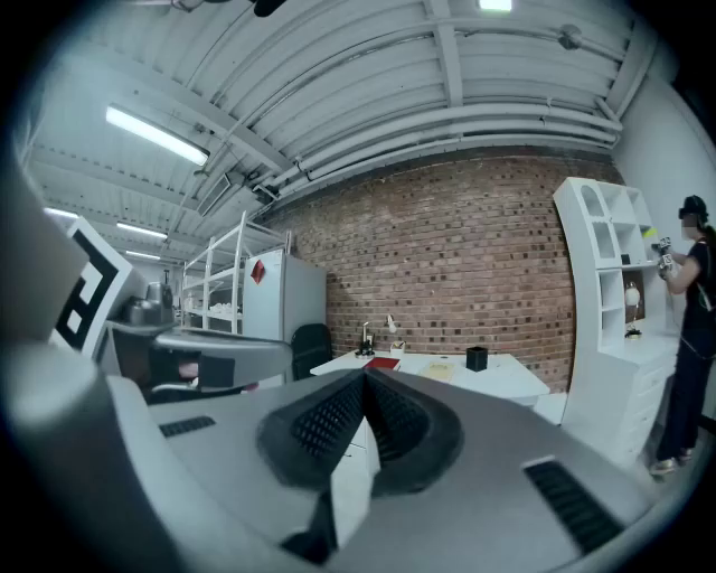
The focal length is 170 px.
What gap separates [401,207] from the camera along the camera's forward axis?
140.5cm

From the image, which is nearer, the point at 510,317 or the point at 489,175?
the point at 510,317

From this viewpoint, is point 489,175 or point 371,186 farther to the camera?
point 371,186

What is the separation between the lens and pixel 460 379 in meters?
0.691

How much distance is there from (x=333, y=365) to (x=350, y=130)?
2.138 meters

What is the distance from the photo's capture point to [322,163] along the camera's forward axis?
1561mm

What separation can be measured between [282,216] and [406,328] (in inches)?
83.07

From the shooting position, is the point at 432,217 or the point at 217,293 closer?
the point at 432,217

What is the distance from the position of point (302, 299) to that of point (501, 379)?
1337 mm

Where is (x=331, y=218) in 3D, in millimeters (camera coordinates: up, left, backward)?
(707, 344, -1716)

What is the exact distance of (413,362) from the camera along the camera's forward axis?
103.1 centimetres

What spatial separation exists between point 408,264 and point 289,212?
5.717 feet

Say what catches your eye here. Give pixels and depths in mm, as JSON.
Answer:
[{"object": "red book", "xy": [382, 363], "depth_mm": 911}]

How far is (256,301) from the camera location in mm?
1152

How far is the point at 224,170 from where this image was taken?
1.656 metres

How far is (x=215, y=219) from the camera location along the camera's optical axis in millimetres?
2291

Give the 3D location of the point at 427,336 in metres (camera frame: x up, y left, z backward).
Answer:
(-0.386, -0.481, -1.201)

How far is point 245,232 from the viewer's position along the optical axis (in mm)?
1494
